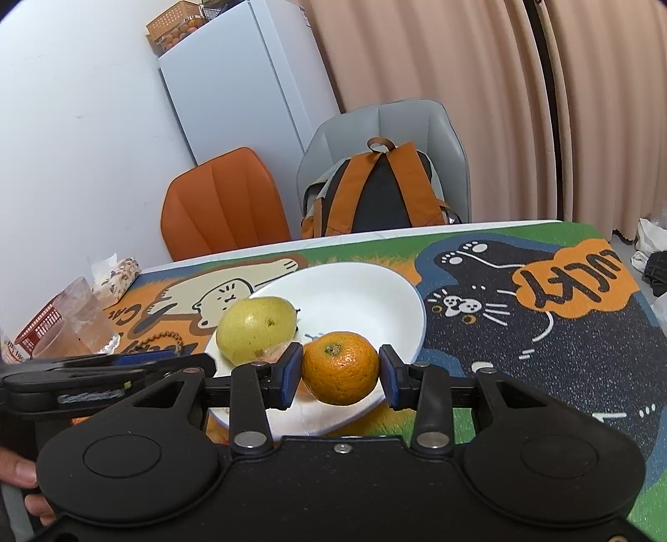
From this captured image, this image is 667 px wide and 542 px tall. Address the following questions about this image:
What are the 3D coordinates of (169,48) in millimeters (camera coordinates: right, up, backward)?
(-708, 922, -864)

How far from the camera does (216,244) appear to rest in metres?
1.109

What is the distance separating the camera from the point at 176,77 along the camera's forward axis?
3.039 feet

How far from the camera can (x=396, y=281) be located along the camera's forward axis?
0.283m

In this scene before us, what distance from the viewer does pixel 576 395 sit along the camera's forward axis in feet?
0.543

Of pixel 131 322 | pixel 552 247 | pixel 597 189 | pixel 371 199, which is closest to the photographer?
pixel 552 247

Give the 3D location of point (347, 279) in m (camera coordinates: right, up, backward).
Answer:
(0.005, -0.004, -0.324)

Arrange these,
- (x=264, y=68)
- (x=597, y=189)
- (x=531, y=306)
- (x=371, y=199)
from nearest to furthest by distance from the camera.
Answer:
1. (x=531, y=306)
2. (x=371, y=199)
3. (x=264, y=68)
4. (x=597, y=189)

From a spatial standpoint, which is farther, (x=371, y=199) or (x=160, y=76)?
(x=160, y=76)

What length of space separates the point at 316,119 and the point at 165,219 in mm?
671

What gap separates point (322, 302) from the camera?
0.326 metres

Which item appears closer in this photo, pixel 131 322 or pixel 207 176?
pixel 131 322

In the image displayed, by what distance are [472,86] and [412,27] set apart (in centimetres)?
37.1

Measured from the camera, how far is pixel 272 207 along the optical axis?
1.023 metres

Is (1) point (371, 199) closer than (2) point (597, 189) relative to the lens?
Yes

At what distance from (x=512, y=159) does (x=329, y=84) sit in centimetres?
91.7

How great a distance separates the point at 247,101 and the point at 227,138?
17.2 cm

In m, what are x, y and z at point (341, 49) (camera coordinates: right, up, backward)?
(-0.006, 1.029, -1.147)

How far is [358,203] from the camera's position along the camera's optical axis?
68.5cm

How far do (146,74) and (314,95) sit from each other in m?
0.725

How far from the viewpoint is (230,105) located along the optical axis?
0.972 m

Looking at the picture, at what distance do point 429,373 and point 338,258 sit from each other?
1.138ft

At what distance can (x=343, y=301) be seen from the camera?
0.318 metres
